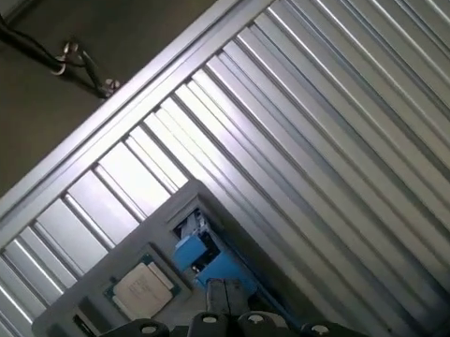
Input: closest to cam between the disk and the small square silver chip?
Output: The disk.
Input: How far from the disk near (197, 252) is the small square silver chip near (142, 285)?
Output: Around 0.161m.
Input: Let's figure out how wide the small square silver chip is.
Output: Around 0.050m.
